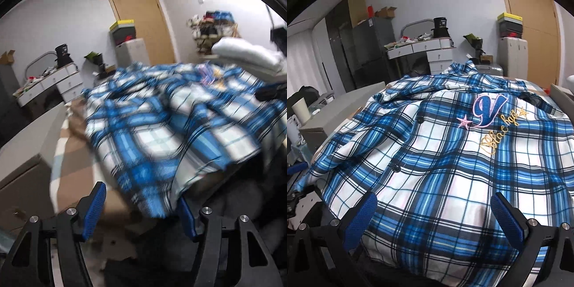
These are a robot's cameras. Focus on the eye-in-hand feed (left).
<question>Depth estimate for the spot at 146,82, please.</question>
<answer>12.4 in</answer>
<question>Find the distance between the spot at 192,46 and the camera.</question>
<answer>53.2 in</answer>
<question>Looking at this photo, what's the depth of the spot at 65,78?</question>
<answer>44.5 in</answer>
